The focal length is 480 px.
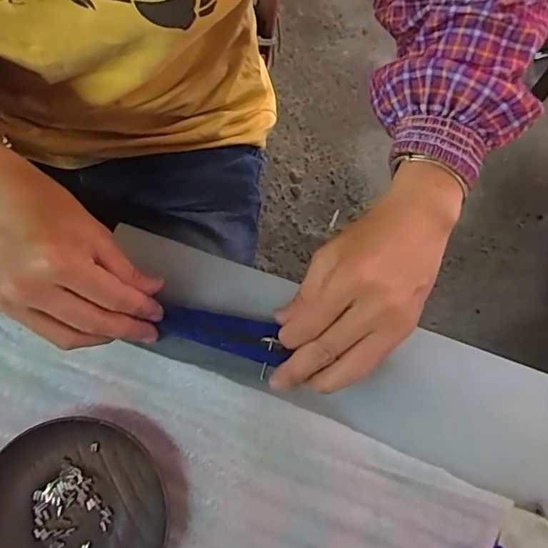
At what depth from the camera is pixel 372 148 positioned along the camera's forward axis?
1.007 metres

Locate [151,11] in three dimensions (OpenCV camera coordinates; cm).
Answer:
(-6.6, -14.1, 24.9)

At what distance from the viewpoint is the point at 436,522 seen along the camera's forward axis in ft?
1.065

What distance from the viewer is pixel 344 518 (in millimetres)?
318

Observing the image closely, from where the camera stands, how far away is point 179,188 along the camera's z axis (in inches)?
17.41

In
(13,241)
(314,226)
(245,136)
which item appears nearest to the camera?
(13,241)

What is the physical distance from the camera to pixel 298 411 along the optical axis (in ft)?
1.040

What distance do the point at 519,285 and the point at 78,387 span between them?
36.94 inches

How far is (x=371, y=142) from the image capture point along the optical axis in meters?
1.010

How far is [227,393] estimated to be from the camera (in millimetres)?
319

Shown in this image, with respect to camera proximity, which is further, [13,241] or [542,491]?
[542,491]

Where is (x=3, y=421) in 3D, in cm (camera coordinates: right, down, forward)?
(-17.4, 9.4, 31.9)

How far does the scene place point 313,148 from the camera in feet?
3.309

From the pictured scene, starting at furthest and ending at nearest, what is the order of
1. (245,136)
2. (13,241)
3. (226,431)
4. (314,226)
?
(314,226) → (245,136) → (226,431) → (13,241)

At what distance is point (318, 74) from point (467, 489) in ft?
2.982

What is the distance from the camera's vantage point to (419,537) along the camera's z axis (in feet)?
1.060

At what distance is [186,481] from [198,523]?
0.025m

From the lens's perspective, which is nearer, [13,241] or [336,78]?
[13,241]

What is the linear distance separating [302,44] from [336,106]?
0.524ft

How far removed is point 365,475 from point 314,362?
0.092m

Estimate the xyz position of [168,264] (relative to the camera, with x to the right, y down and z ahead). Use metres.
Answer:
(-0.075, -0.007, 0.344)

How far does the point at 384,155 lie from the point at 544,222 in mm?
365

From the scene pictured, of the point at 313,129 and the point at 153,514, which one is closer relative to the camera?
the point at 153,514
